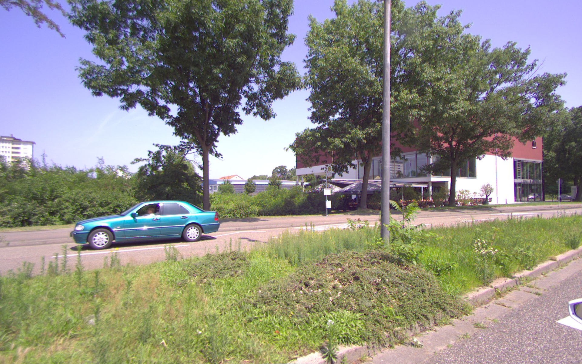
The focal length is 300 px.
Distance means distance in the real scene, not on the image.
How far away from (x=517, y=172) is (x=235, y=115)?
54123 millimetres

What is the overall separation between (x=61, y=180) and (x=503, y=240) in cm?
2519

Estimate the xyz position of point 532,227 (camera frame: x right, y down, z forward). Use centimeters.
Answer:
(707, 121, 883)

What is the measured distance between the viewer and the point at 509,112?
70.6 ft

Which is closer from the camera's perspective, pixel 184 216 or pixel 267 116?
pixel 184 216

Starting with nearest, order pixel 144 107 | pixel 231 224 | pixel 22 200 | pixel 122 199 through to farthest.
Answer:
pixel 231 224
pixel 144 107
pixel 22 200
pixel 122 199

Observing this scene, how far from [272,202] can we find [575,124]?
157 feet

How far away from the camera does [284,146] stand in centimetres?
2184

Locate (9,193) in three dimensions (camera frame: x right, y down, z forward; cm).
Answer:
(-1838, 61, 1937)

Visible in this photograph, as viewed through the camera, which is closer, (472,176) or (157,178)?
(157,178)

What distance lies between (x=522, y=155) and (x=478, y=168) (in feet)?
44.7

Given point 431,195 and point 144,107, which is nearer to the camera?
point 144,107

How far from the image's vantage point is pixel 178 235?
11265 millimetres

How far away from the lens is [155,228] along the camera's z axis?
9721mm

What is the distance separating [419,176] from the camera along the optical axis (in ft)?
133

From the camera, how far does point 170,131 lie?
15188 mm

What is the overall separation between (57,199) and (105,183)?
4315 mm

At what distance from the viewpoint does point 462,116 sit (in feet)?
75.9

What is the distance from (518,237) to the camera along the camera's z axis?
649 cm

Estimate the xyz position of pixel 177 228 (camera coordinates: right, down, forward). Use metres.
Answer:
(-3.90, 1.45, 10.08)

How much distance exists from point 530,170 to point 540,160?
9.82m

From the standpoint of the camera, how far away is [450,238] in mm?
5980

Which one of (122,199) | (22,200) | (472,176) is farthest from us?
(472,176)
